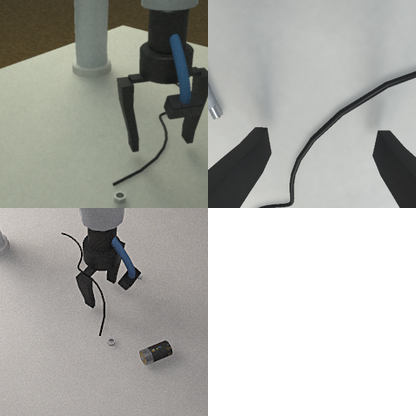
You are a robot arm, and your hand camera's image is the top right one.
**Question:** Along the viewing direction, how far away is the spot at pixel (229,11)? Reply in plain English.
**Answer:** The camera is 9.4 cm from the spot at pixel (229,11).

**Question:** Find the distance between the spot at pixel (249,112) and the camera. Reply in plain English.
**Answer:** The camera is 12.2 cm from the spot at pixel (249,112).

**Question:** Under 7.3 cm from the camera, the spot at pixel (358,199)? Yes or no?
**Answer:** No

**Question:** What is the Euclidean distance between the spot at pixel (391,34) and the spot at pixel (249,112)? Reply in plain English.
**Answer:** ~12.4 cm

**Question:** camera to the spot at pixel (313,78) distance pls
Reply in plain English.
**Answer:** It's roughly 10.8 cm from the lens.

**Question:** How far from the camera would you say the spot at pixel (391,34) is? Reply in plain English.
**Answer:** Its depth is about 9.2 cm.

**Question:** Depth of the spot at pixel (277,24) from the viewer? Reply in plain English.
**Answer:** 9.7 cm, roughly.

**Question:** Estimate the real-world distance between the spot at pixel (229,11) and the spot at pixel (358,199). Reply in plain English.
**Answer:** About 22.3 cm.

